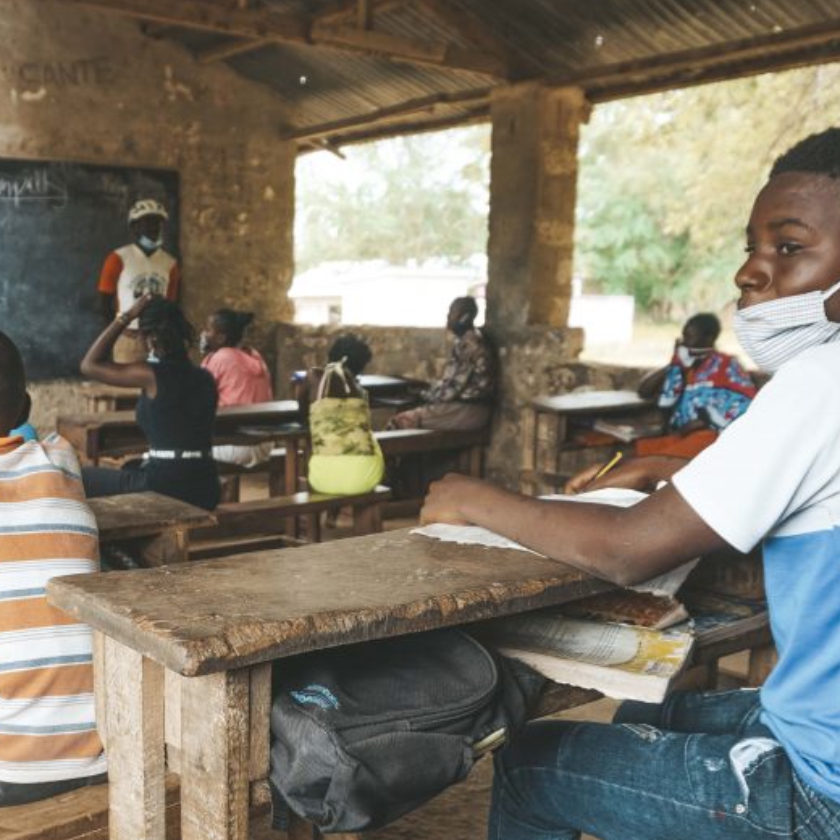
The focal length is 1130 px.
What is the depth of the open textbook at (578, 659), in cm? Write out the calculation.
Edges: (488, 636), (692, 650)
Real size ≈ 28.6 cm
Apparent size = sqrt((692 - 488)^2 + (650 - 636)^2) = 204 px
Distance from the camera = focal length * real size / apparent size = 1130 * 28.6 / 204 = 158.4 cm
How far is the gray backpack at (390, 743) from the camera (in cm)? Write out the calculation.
Edges: (269, 747), (542, 697)
Real size ≈ 33.6 cm
Apparent size = sqrt((542 - 269)^2 + (747 - 697)^2) = 278 px
Distance from the camera = focal length * real size / apparent size = 1130 * 33.6 / 278 = 136.6 cm
